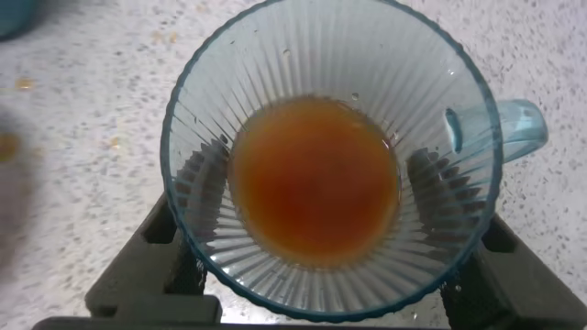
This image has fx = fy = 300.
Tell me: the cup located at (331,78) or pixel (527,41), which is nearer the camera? cup located at (331,78)
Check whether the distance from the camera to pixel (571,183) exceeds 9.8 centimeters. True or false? true
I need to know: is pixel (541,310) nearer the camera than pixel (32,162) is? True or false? true
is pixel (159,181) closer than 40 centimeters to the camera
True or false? true
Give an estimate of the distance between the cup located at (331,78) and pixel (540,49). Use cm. 19.5
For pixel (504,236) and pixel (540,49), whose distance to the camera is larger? pixel (540,49)
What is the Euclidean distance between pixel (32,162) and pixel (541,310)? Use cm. 26.4
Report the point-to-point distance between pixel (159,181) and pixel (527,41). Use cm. 27.6
